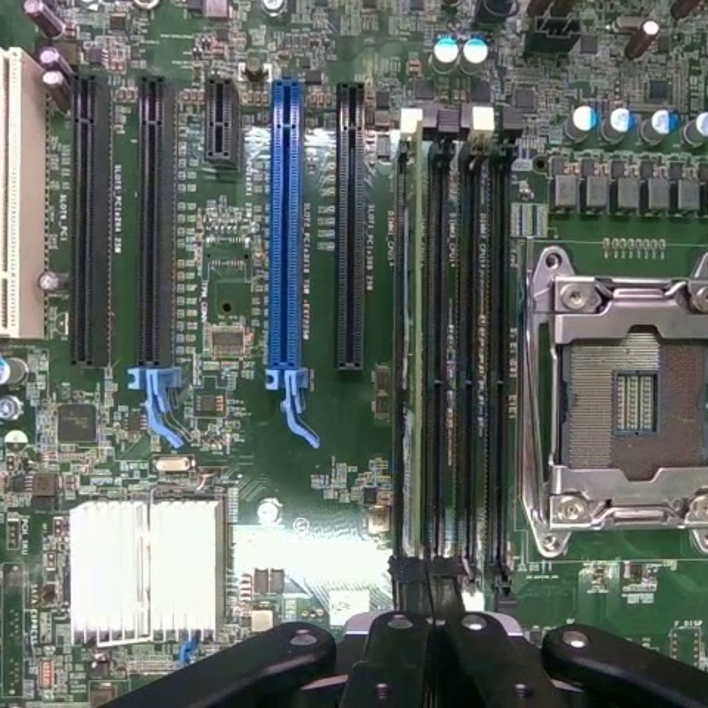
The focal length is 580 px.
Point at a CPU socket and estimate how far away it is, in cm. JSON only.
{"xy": [636, 406], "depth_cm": 19.5}
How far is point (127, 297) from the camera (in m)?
0.19
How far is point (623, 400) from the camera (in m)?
0.20
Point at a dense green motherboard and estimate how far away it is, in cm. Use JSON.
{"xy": [314, 519], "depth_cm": 19.1}
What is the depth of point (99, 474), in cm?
18.7
